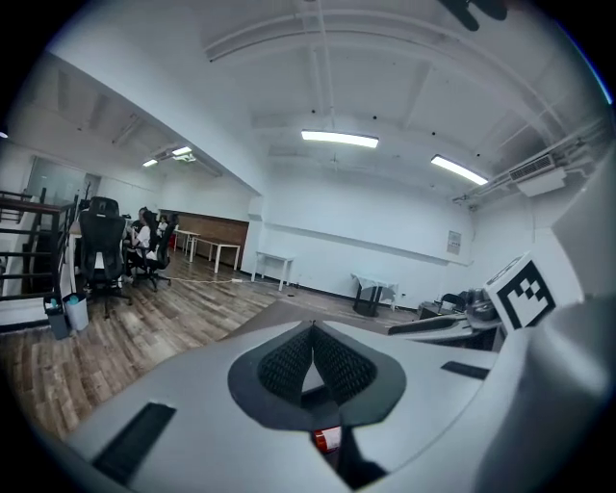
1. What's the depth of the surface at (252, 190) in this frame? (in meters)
3.311
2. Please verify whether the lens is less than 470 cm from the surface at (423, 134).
Yes.
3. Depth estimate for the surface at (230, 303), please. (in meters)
2.114
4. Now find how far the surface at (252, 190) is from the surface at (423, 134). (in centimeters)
389.2
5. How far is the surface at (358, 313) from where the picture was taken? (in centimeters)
289.0
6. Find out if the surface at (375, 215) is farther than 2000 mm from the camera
Yes.
